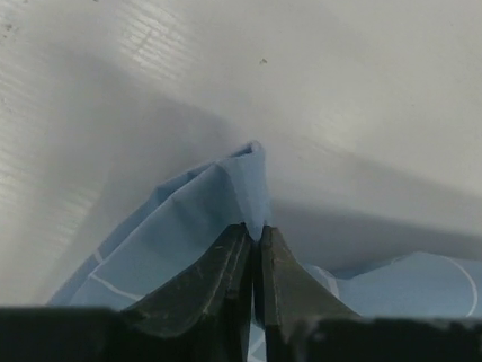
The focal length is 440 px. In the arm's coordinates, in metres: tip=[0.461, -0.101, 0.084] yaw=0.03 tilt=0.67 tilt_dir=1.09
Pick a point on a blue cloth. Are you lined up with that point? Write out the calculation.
Blue cloth: pixel (190, 208)
Spot straight below the gripper: (236, 207)
Offset right in the picture ≈ -0.013 m
Offset up in the picture ≈ -0.007 m
Picture right, in the arm's axes = (cos(yaw), sin(yaw)) = (cos(0.03), sin(0.03)) = (1.000, 0.030)
Picture up, in the arm's axes = (-sin(yaw), cos(yaw)) = (-0.030, 1.000)
Move = offset right · picture right + offset up · picture up = -0.013 · (1.000, 0.030) + (-0.007) · (-0.030, 1.000) = (-0.013, -0.007) m
Target = tip + move = (0.461, -0.101) + (-0.013, -0.007) = (0.448, -0.108) m
Length of the move = √((-0.013)² + (-0.007)²) = 0.015 m
Lined up (within 0.02 m)? 0.015 < 0.02, so yes
